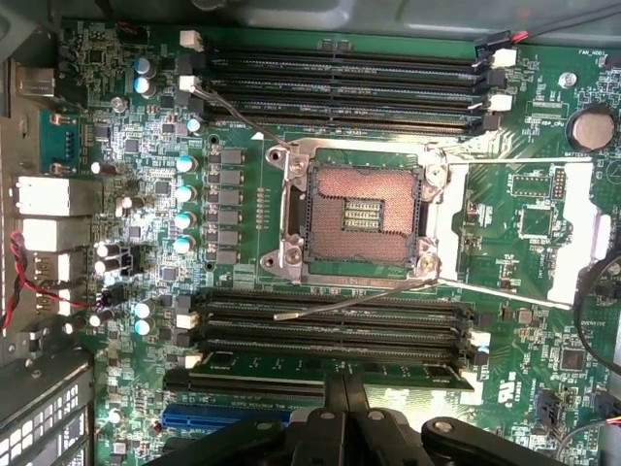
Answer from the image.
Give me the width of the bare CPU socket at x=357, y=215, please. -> My estimate is 5.8 cm.
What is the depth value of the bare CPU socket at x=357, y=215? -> It's 20.1 cm away.
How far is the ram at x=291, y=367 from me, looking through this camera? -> Looks like 19.2 cm.
